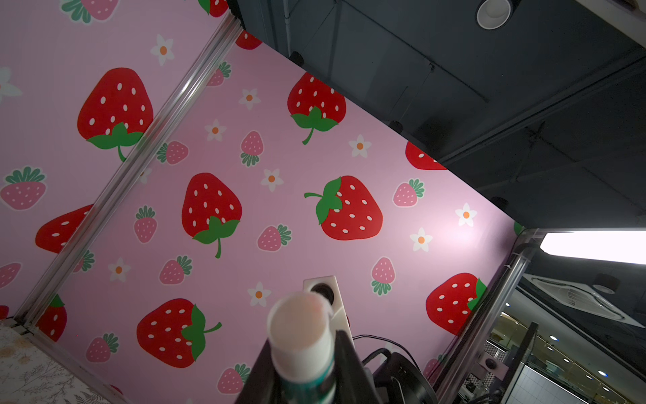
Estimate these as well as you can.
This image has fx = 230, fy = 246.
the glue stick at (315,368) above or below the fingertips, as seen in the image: below
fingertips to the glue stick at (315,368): 0.034 m
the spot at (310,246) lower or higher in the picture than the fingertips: higher
